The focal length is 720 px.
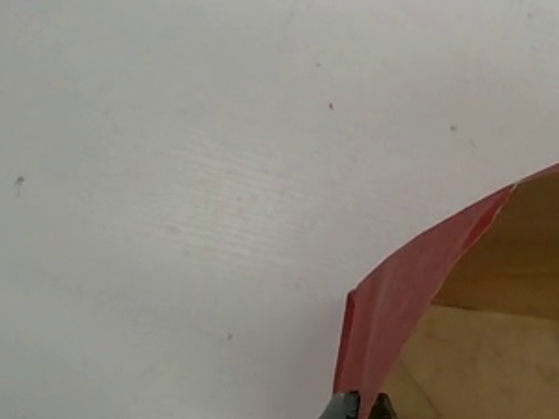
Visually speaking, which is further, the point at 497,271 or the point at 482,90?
the point at 482,90

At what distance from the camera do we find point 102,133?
384mm

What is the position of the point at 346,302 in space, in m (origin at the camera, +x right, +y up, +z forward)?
(0.034, -0.047, 0.360)

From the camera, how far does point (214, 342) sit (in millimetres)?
361

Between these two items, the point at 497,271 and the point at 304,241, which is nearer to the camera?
the point at 497,271

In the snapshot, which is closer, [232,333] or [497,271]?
[497,271]

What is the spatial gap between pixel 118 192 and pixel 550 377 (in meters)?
0.23

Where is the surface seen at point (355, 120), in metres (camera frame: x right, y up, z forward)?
(0.040, 0.046, 0.379)

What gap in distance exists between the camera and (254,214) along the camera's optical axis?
14.66 inches

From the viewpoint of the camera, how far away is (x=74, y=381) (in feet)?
1.19

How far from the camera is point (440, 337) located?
343mm

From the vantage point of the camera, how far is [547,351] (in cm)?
33.9

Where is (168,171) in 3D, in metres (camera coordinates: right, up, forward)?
(-0.054, 0.018, 0.379)

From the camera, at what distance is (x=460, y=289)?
0.33 meters

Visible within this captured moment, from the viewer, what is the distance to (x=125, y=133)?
384 mm

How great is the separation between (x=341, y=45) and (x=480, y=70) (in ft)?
0.25

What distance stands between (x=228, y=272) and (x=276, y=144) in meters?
0.07

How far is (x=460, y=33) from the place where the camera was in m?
0.39

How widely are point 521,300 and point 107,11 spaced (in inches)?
10.07

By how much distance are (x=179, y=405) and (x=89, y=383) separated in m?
0.04

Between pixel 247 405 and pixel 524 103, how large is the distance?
0.703 feet
